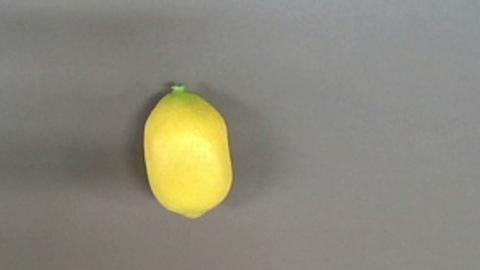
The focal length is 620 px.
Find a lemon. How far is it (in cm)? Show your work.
Pixel: (187, 132)
Endpoints: (178, 85), (195, 217)
Size in pixels = sqrt((195 - 178)**2 + (217 - 85)**2) = 133 px
Real size ~ 9.1 cm
Distance from the camera = focal length * real size / size in pixels = 620 * 9.1 / 133 = 42.4 cm
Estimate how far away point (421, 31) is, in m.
0.436
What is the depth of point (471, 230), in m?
0.471
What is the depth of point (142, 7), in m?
0.439
